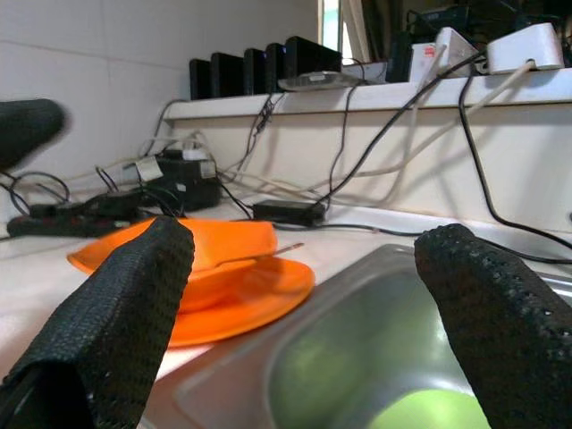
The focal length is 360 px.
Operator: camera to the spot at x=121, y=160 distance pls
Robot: 32.4 inches
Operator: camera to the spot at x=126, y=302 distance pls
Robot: 2.5 inches
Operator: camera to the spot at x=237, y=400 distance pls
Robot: 9.3 inches
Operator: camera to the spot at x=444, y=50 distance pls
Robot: 19.5 inches
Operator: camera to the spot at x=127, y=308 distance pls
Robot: 2.5 inches
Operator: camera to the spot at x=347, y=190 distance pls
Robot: 25.4 inches
